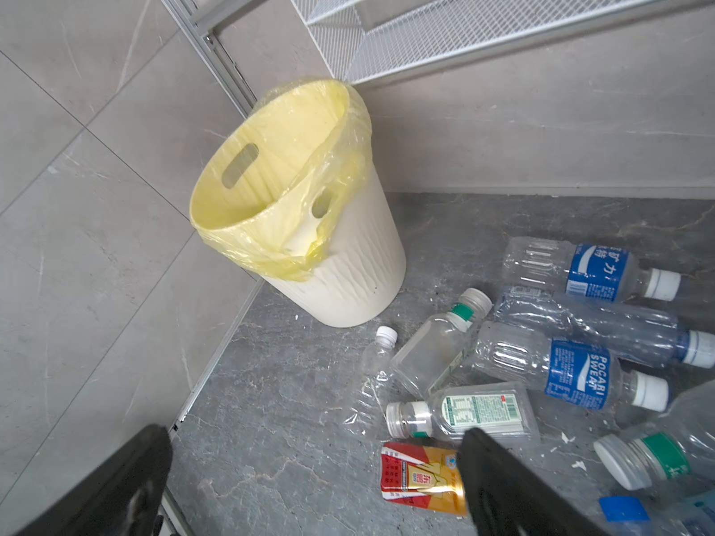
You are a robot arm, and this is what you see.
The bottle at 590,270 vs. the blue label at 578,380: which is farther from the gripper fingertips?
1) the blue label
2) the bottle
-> 2) the bottle
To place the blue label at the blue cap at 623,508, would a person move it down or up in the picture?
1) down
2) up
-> 1) down
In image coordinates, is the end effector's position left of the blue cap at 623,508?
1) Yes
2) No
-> 1) Yes
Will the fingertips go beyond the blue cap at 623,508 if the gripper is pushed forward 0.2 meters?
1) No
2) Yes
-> 2) Yes
